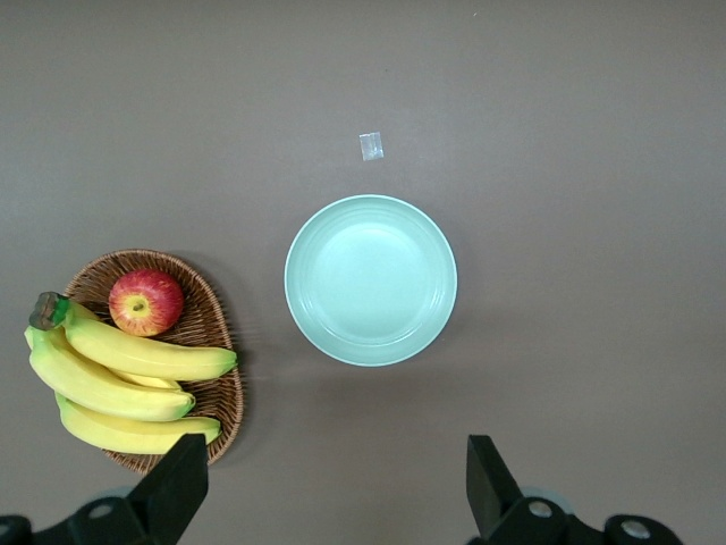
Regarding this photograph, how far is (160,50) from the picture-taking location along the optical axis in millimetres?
503

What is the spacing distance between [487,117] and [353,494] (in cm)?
48.9

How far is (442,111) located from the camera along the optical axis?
497 mm

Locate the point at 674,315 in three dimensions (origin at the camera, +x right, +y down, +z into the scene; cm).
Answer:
(36.2, 4.4, 51.3)

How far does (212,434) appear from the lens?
1.702 ft

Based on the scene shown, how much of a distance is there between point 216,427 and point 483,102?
1.601ft

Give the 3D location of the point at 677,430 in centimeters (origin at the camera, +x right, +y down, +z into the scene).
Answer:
(38.0, 18.7, 53.1)

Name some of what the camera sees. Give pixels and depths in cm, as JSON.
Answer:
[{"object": "small pale scrap", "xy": [371, 145], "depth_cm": 50.6}]

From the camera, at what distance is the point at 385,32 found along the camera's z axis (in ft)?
1.604

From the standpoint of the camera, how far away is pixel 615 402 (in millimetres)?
530

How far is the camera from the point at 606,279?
0.512 m

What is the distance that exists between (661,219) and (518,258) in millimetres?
167

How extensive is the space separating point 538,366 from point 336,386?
0.810 feet

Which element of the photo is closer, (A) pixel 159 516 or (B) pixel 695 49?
(A) pixel 159 516

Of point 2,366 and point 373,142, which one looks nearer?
point 373,142

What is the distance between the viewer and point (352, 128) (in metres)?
0.504

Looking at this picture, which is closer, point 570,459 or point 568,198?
point 568,198

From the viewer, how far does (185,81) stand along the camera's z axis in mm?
506
